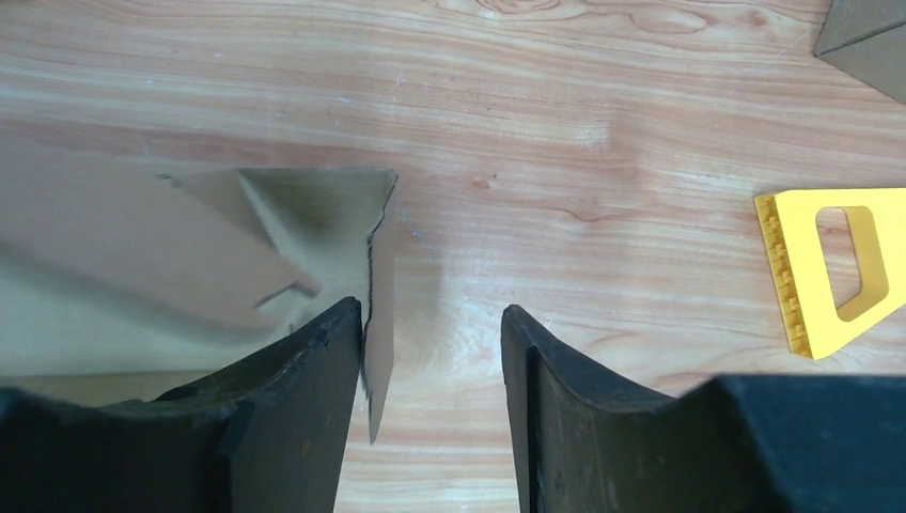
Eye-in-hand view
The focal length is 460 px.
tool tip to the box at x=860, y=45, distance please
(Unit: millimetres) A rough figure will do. 269 mm
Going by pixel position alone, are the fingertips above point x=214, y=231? no
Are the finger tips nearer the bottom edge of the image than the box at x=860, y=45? yes
